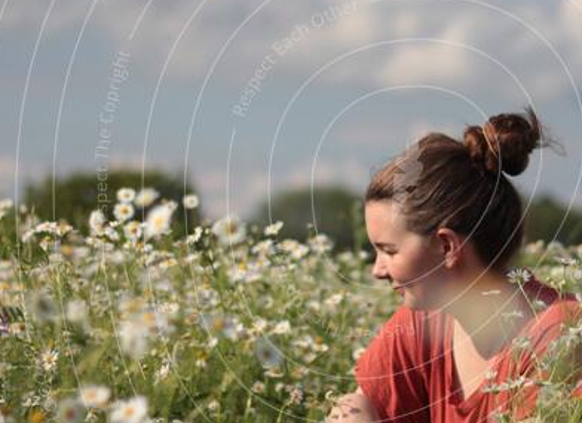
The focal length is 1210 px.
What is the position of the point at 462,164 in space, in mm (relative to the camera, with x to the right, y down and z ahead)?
(402, -112, 2825)

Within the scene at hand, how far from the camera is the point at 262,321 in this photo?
3574mm

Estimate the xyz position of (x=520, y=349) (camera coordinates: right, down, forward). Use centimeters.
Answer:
(52, 31, 270)

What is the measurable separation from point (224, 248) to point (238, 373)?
0.99 m

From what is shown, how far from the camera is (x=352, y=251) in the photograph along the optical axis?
509 cm

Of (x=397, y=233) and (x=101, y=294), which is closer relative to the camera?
(x=397, y=233)

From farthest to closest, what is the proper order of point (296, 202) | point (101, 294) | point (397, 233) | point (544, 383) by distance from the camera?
point (296, 202) → point (101, 294) → point (397, 233) → point (544, 383)

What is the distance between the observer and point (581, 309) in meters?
2.60

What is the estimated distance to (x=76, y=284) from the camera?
340 cm

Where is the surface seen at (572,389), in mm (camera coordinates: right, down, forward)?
(596, 378, 2526)

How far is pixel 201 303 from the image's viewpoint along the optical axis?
362cm

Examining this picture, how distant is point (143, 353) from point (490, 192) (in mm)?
940

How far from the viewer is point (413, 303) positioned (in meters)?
2.91

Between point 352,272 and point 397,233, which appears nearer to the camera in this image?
point 397,233

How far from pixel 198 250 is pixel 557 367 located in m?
1.86

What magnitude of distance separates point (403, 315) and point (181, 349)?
0.60 metres

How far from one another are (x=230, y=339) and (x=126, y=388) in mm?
559

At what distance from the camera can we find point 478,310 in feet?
9.59

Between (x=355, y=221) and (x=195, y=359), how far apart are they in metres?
1.48

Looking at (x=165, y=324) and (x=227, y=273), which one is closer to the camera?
(x=165, y=324)

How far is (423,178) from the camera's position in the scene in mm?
2822

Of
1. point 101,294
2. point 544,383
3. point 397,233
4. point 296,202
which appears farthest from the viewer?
point 296,202

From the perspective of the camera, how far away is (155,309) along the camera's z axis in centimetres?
336
